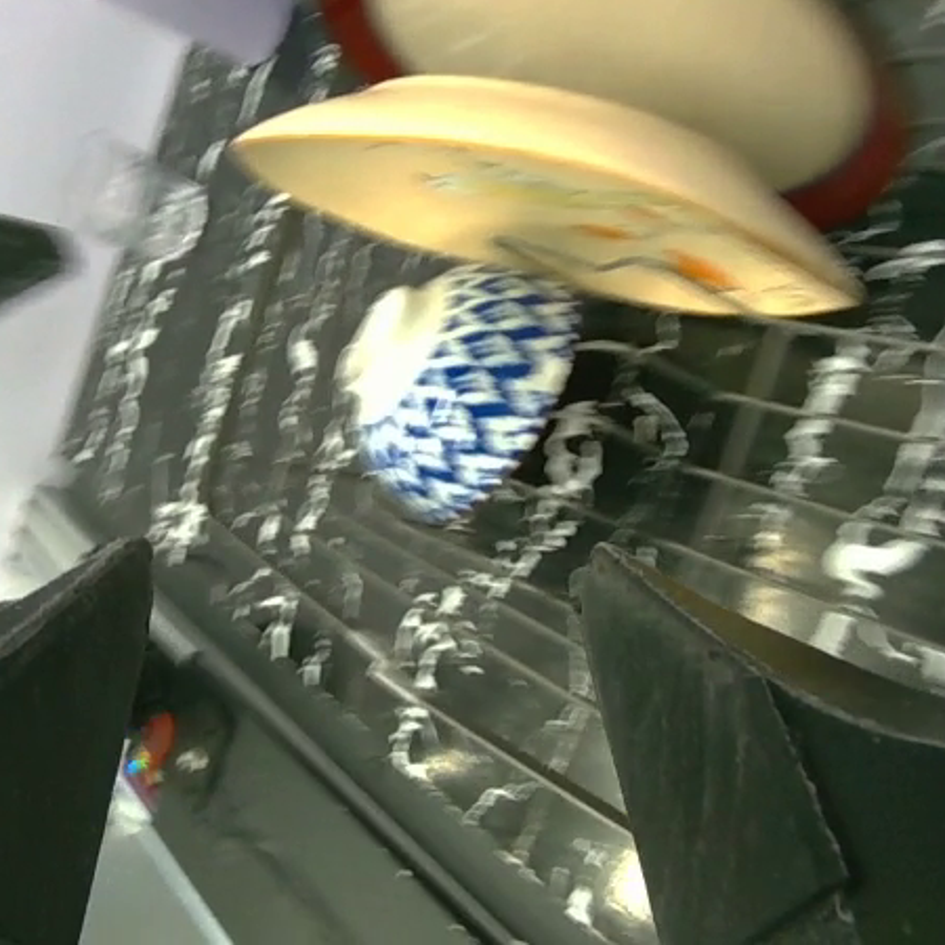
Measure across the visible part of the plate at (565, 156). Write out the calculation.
True size: about 15.5 cm
Opposite edges: (282, 114), (837, 259)
Size in pixels = sqrt((837 - 282)^2 + (259 - 114)^2) = 574 px
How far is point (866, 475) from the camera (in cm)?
28.8
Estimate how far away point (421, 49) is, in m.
0.315
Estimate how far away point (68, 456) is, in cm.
76.7
